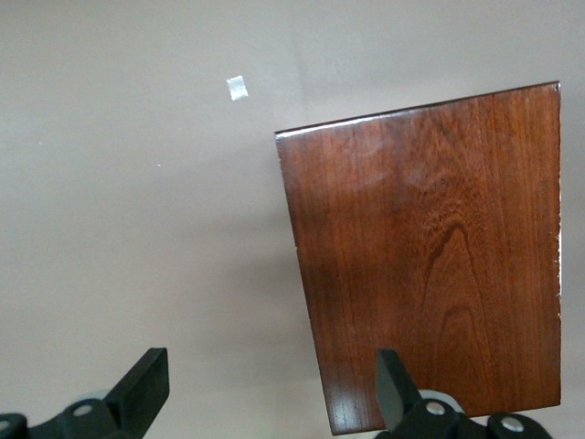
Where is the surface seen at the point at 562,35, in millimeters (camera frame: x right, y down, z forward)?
(367, -258, 484)

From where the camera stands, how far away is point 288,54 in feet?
1.63

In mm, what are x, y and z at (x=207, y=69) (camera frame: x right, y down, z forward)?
(-125, -221, 504)

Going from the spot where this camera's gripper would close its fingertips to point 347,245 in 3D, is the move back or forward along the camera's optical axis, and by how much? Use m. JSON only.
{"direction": "forward", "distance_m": 0.181}

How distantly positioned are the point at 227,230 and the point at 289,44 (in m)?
0.29

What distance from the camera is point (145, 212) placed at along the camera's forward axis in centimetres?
55.9

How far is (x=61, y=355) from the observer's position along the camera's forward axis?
0.62m

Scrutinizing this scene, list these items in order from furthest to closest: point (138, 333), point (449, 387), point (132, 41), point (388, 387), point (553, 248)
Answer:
point (138, 333) → point (132, 41) → point (449, 387) → point (553, 248) → point (388, 387)

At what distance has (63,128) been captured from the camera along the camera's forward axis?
1.736 ft

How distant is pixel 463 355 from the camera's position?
37.3 centimetres

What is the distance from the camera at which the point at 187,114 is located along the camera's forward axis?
0.52 metres

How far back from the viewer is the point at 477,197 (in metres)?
0.33

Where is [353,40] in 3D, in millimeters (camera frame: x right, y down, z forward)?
(81, -255, 491)

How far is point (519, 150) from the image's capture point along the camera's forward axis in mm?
321

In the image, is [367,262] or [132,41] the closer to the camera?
[367,262]

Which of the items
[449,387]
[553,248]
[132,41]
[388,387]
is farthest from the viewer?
[132,41]

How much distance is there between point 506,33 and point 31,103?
69.0 cm

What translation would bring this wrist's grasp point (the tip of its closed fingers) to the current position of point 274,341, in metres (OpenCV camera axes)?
(-0.025, 0.141, 0.445)

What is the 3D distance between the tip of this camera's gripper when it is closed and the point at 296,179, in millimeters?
196

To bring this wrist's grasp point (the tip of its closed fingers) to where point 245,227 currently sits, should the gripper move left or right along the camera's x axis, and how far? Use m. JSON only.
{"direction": "left", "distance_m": 0.069}

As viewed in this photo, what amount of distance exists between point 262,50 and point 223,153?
155 millimetres

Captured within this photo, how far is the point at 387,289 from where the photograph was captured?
356 millimetres

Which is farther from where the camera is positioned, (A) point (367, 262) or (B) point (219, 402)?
(B) point (219, 402)

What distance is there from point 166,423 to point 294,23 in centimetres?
71.4

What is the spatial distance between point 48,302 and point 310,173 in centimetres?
54.5

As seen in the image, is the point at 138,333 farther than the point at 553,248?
Yes

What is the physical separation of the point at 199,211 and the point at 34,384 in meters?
0.46
